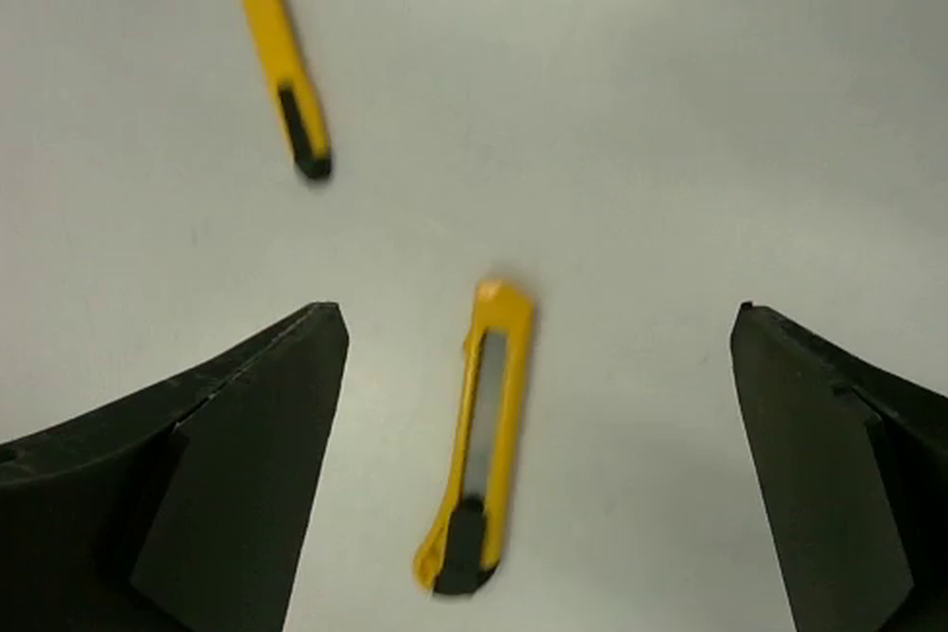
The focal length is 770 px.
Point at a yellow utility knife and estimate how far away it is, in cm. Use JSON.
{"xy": [460, 551], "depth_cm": 28.7}
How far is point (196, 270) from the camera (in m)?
0.302
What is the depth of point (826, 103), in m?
0.264
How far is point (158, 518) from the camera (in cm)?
7.9
